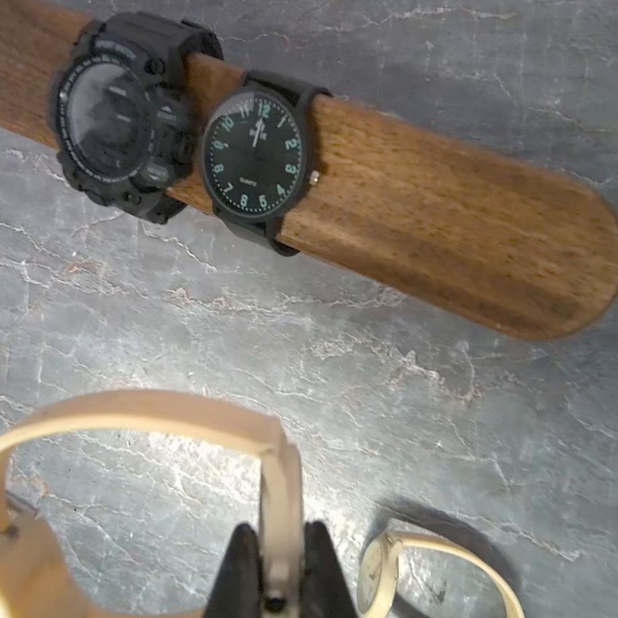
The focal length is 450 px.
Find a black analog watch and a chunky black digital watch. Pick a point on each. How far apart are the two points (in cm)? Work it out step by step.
Black analog watch: pixel (253, 162), depth: about 14.8 cm
Chunky black digital watch: pixel (111, 128), depth: about 15.4 cm
Difference in the image plane: about 5.0 cm
Depth difference = 15.4 - 14.8 = 0.6 cm
Total distance = sqrt(difference in the image plane^2 + depth difference^2) = sqrt(5.0^2 + 0.6^2) = 5.0 cm
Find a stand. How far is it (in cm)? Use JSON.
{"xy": [447, 231], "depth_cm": 14.5}
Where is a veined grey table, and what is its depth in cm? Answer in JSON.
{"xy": [601, 464], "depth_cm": 20.9}
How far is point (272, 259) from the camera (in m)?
0.242
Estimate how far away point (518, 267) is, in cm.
14.1
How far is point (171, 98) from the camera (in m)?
0.148
